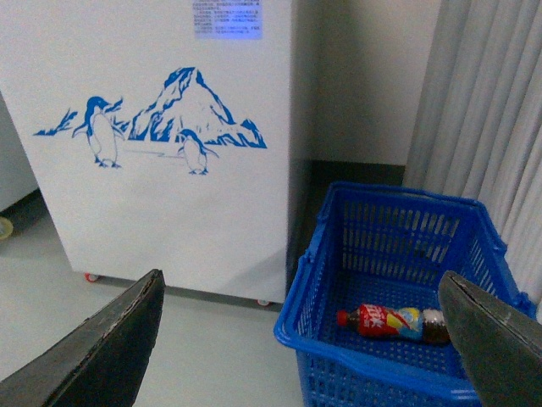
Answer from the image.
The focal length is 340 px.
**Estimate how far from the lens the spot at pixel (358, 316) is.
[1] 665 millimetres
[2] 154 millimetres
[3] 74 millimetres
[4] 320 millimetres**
[1]

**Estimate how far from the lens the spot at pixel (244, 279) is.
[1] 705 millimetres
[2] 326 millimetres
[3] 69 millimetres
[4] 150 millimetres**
[1]

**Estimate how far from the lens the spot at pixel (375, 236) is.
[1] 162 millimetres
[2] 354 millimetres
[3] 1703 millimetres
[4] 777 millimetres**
[4]

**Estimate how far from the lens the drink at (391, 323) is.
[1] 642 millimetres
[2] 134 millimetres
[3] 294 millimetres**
[1]

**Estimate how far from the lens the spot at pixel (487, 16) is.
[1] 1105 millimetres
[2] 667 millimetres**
[2]

